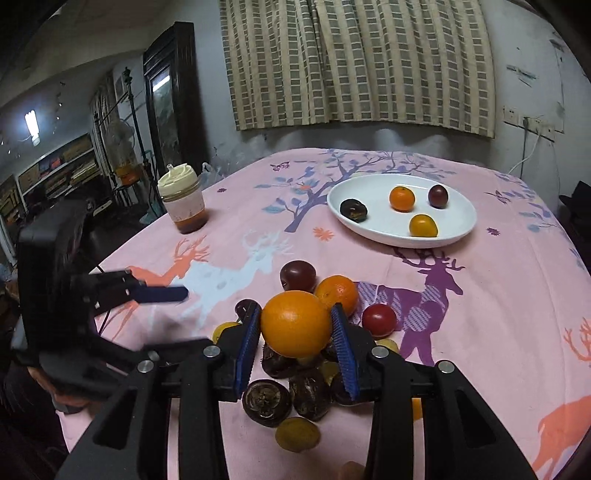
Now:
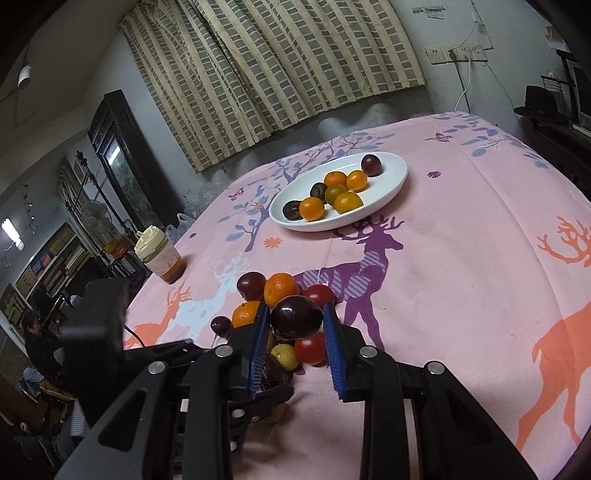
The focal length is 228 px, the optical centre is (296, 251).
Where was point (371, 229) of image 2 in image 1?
[434, 262]
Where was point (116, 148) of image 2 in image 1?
[166, 77]
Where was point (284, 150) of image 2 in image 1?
[333, 142]
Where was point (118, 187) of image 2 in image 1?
[152, 116]
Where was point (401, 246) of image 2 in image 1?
[461, 292]
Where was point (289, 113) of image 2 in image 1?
[354, 109]
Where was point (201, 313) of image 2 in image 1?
[218, 284]
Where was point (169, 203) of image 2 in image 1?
[197, 149]
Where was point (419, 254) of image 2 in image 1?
[476, 307]
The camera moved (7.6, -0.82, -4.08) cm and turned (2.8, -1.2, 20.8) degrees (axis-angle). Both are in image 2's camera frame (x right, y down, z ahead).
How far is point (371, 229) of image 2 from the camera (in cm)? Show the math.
Match in image 1: (434, 262)
Lens distortion: too large to triangulate
Depth ≈ 28.8 cm
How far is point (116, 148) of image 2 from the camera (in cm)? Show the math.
Match in image 1: (166, 77)
Lens distortion: too large to triangulate
Depth ≈ 120.1 cm
